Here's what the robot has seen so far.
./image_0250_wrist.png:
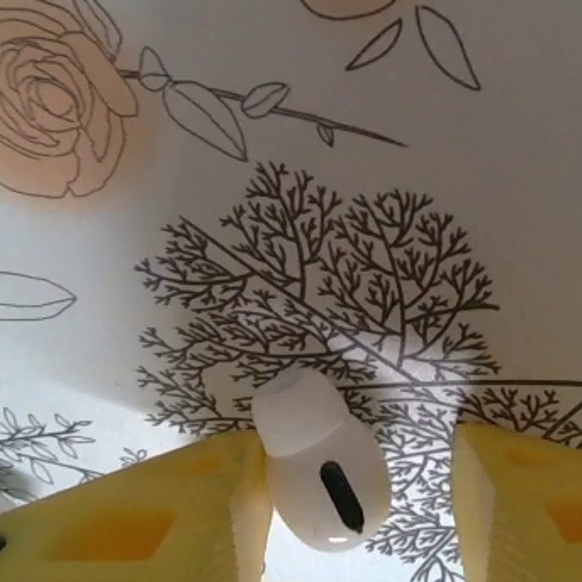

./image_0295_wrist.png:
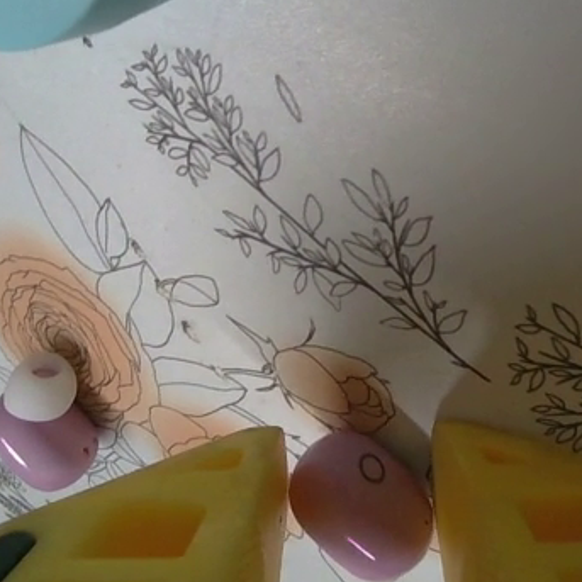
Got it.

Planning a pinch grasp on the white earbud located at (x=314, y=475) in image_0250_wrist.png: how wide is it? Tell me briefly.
1.4cm wide.
